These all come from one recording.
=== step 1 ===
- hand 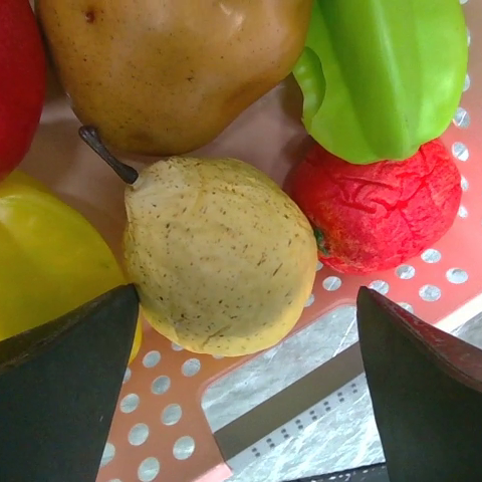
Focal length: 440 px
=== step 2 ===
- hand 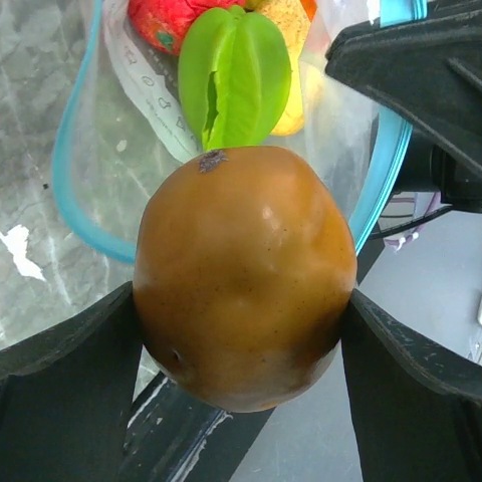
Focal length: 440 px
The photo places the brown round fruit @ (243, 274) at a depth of 4.2 inches.
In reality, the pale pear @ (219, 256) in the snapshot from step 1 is 2.5 inches wide.
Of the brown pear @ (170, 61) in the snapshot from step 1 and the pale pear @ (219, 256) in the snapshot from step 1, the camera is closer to the brown pear.
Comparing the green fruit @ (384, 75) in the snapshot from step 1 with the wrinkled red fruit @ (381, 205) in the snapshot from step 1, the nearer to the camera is the green fruit.
